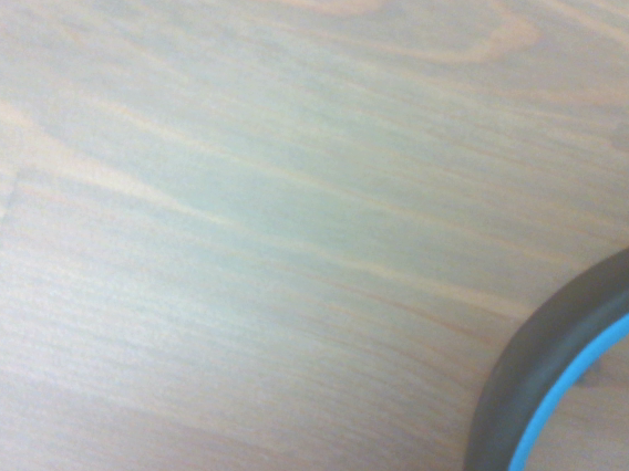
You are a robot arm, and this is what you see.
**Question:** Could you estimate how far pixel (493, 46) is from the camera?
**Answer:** 0.159 m

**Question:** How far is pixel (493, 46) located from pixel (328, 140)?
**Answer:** 0.045 m

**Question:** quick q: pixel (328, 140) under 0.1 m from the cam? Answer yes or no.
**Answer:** no

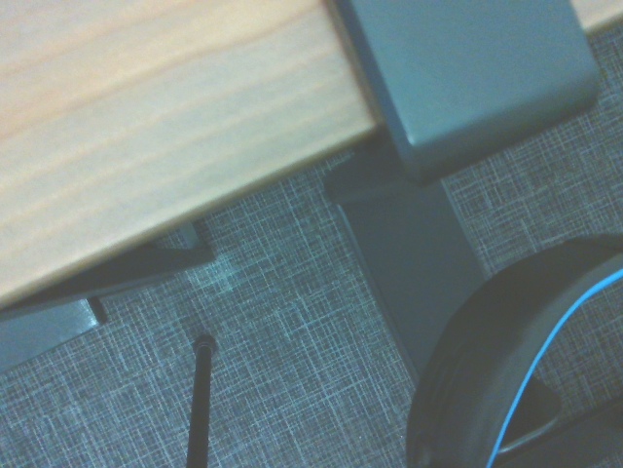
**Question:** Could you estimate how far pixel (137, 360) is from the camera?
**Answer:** 0.873 m

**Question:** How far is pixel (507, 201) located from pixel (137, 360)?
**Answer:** 0.603 m

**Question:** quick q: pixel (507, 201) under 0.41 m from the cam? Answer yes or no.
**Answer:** no

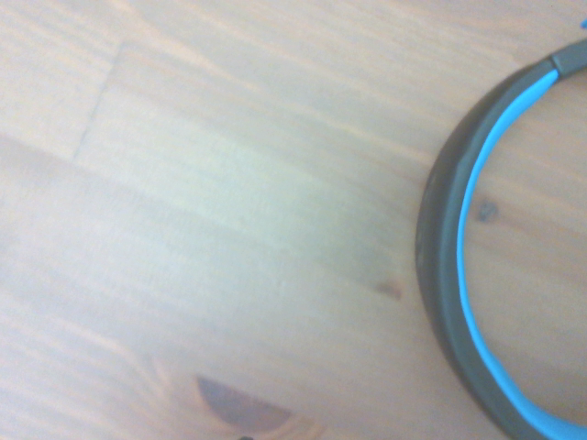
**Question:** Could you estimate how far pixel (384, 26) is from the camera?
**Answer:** 0.198 m

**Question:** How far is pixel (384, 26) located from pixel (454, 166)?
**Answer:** 0.062 m

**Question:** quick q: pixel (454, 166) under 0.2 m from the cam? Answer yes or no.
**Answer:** yes

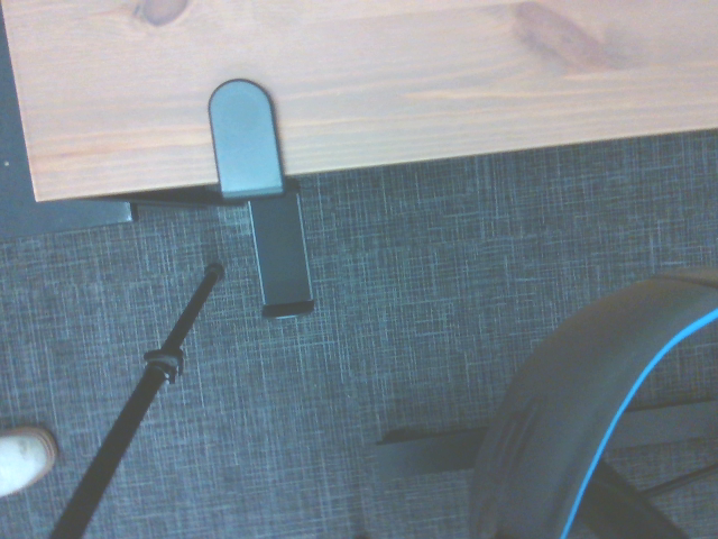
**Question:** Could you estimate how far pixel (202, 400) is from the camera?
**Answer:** 1.235 m

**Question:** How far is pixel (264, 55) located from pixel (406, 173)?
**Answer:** 0.791 m

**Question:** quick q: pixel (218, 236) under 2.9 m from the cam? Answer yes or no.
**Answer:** yes

